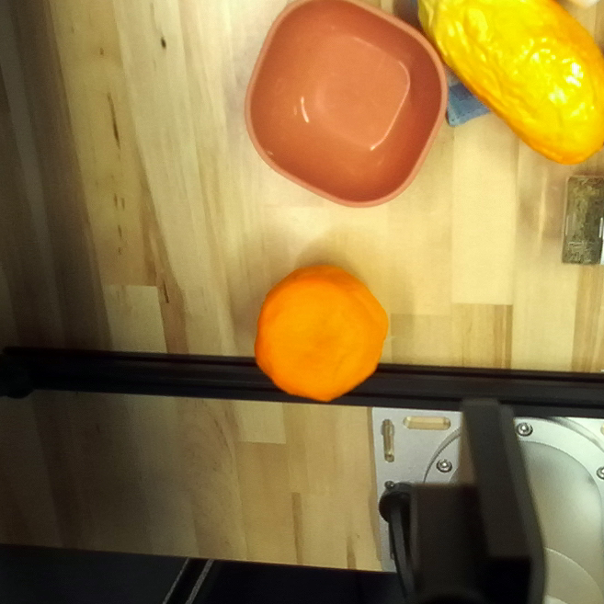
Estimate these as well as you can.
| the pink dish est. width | 9.5 centimeters. |
